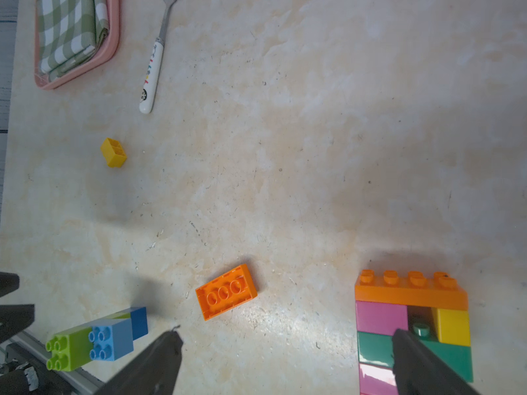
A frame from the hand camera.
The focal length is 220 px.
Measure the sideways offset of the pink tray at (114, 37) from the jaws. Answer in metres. left by 0.241
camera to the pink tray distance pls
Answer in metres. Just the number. 0.306
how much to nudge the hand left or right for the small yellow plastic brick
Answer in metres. left by 0.228
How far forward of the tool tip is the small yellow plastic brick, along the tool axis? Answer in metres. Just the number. 0.225
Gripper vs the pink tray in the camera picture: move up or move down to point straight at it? up
